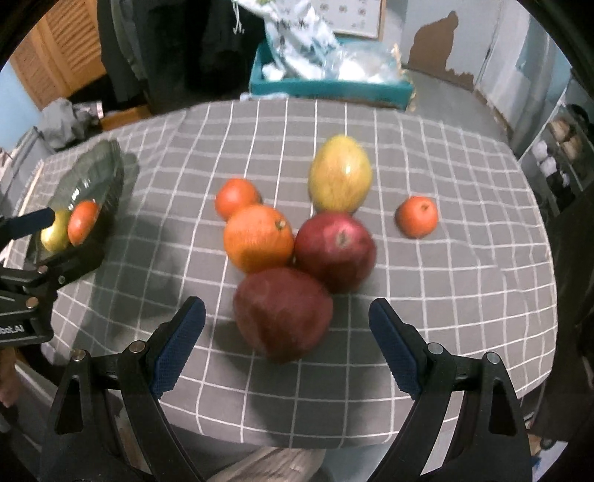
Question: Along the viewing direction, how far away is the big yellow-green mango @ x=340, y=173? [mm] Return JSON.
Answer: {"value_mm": 193}

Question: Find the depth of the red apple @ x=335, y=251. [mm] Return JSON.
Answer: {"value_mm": 167}

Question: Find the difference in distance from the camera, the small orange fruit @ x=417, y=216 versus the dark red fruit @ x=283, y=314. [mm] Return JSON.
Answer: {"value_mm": 68}

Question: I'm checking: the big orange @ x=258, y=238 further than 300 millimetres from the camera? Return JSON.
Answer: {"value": false}

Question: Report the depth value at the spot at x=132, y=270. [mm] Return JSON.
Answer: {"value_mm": 205}

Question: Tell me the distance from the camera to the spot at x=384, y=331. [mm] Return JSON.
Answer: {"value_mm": 88}

